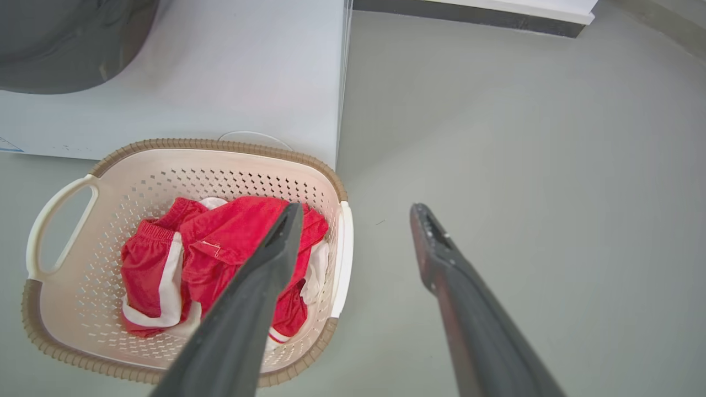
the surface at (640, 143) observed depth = 0.580 m
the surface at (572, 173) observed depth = 0.529 m
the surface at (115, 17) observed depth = 0.178 m
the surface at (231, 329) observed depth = 0.064 m
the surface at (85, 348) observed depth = 0.239 m
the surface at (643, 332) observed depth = 0.388 m
